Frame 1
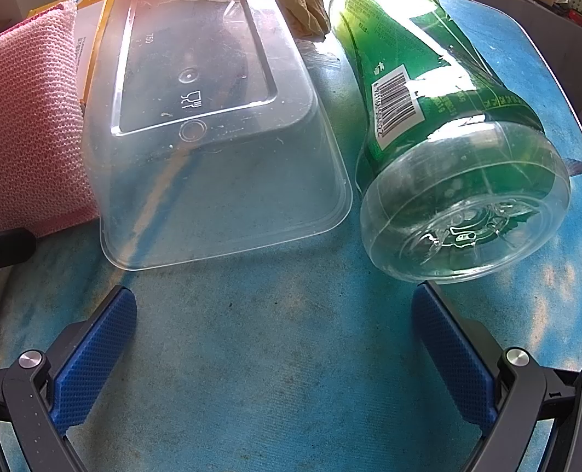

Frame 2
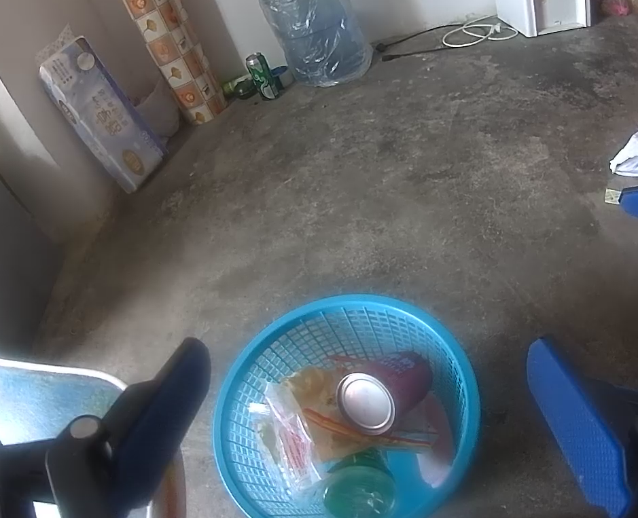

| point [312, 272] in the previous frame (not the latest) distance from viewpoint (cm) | 12 |
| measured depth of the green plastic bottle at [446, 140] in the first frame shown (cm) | 7 |
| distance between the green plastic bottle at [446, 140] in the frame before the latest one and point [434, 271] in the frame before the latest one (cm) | 5 |
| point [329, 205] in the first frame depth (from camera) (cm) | 13 |
